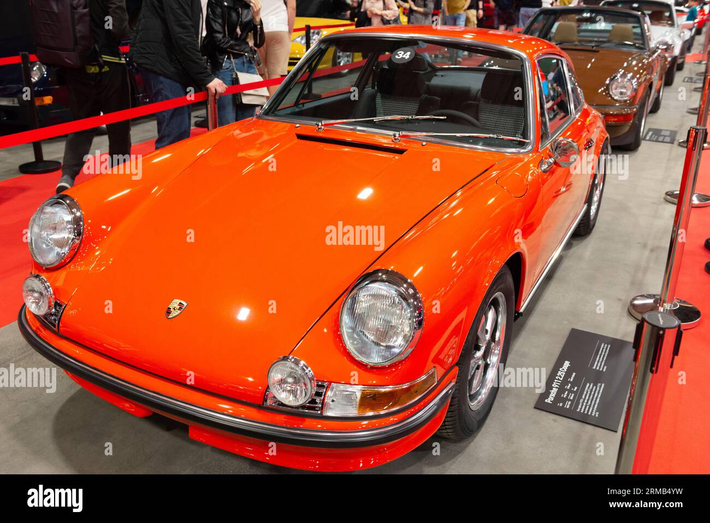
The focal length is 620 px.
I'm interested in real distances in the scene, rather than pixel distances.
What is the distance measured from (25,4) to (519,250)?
21.4 ft

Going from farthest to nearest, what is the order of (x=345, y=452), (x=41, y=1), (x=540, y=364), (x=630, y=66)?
(x=630, y=66) > (x=41, y=1) > (x=540, y=364) > (x=345, y=452)

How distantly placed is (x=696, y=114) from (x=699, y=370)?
6.84 m

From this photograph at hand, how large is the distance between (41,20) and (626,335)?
168 inches

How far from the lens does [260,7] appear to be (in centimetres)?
440

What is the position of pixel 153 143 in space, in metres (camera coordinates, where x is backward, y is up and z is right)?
(-6.55, 1.25, -2.15)

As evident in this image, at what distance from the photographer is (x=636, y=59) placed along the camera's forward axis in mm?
6160

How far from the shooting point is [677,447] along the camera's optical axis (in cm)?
247

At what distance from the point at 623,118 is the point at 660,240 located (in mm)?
1911

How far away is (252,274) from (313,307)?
0.29 m

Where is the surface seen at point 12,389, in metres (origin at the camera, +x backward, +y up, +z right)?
(-2.70, -0.56, -1.50)

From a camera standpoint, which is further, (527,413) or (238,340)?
(527,413)

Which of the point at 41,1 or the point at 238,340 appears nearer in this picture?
the point at 238,340

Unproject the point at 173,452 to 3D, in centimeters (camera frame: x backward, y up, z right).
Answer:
(-236, -73, -69)

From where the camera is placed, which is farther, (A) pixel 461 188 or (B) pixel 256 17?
(B) pixel 256 17

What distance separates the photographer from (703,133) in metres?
3.06

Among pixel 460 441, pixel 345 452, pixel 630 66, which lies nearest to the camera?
pixel 345 452

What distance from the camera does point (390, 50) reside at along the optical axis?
325 cm

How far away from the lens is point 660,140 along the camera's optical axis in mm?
7188

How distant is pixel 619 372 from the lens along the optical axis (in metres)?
2.95

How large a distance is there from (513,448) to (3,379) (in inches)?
87.7

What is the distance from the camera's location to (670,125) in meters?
7.89

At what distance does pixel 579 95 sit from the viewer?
12.8ft
